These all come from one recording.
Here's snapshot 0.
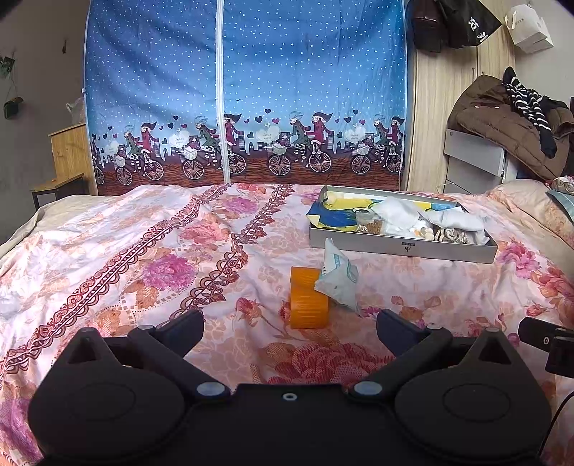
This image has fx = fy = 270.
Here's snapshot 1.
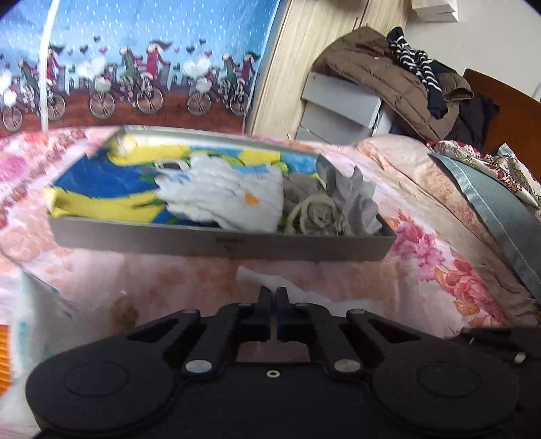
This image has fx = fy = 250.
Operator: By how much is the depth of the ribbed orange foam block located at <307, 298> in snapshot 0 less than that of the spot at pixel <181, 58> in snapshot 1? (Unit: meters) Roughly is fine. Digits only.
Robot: 0.38
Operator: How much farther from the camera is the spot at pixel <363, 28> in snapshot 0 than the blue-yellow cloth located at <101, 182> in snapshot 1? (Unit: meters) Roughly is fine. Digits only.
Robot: 0.58
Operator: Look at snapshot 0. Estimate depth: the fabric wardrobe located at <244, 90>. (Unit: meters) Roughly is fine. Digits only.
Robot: 0.90
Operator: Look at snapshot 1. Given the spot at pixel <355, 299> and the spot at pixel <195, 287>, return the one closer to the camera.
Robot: spot at pixel <195, 287>
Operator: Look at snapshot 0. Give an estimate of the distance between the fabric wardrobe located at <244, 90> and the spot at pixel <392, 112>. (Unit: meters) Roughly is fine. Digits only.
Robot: 0.64
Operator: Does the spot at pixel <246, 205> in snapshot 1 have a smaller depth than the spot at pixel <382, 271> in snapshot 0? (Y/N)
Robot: Y
